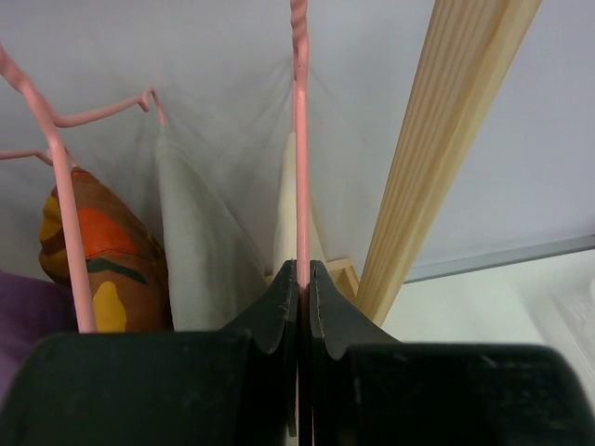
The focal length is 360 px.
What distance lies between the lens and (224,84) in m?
0.314

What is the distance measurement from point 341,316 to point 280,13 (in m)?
0.266

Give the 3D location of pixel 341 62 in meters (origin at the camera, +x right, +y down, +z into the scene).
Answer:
(0.035, -0.142, 0.318)

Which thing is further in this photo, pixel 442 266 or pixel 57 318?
pixel 442 266

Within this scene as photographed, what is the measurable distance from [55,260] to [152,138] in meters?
0.136

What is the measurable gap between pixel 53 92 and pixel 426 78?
0.287m

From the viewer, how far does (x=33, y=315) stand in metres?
0.251

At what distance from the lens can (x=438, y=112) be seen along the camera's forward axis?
0.193 metres

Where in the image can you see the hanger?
[300,139]

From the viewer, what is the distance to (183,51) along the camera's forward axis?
0.938 ft

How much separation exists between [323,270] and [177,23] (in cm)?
24.0

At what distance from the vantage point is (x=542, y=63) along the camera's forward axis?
35.8 centimetres

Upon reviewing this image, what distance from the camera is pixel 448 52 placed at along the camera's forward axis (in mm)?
174

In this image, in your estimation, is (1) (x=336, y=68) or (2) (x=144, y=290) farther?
(1) (x=336, y=68)

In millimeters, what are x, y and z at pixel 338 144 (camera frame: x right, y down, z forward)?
(39, -85, 392)

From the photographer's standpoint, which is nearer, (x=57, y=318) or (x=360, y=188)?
(x=57, y=318)

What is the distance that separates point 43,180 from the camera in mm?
358

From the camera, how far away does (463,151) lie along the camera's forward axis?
198 millimetres
